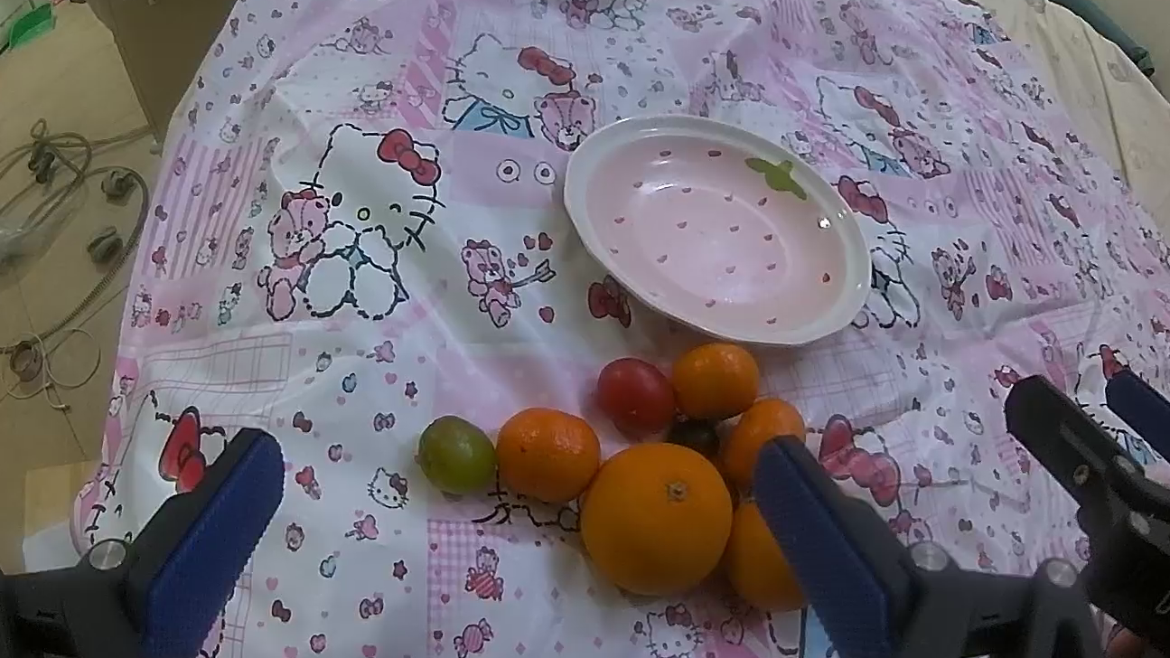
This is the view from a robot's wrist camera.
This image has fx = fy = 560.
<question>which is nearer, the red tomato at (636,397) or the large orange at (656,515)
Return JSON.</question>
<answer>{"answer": "large orange"}</answer>
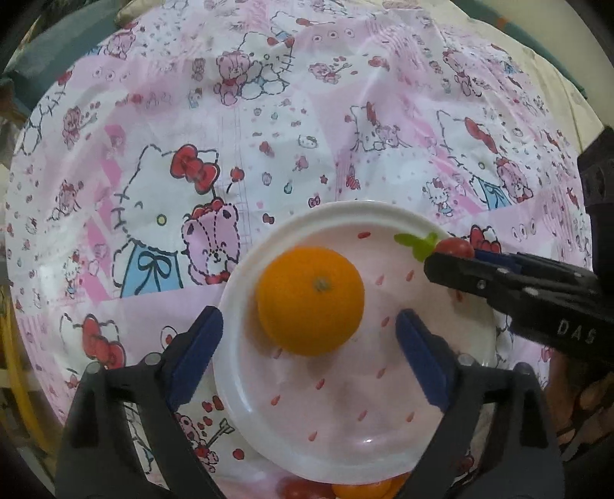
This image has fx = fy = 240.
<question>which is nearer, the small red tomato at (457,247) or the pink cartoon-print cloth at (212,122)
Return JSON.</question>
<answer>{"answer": "small red tomato"}</answer>
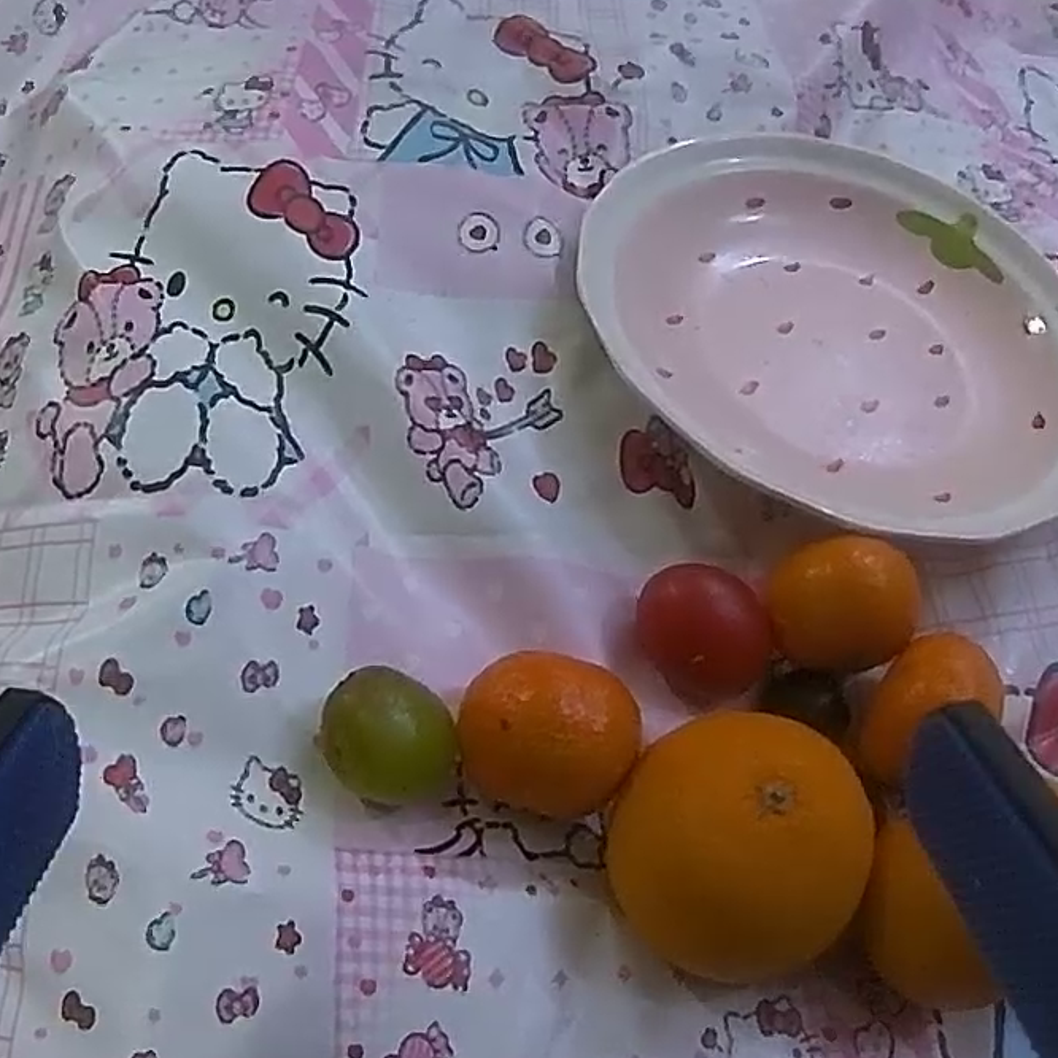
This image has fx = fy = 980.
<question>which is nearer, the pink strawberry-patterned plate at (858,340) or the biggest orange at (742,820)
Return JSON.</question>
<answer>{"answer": "biggest orange"}</answer>
